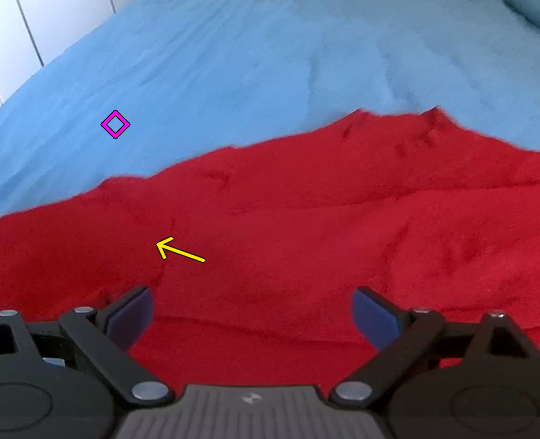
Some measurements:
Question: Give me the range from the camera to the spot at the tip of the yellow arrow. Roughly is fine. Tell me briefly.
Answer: Roughly 24 cm.

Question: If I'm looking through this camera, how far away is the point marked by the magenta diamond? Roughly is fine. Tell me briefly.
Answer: Approximately 37 cm.

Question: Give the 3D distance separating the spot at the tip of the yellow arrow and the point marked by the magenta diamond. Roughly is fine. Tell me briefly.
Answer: Around 21 cm, point to point.

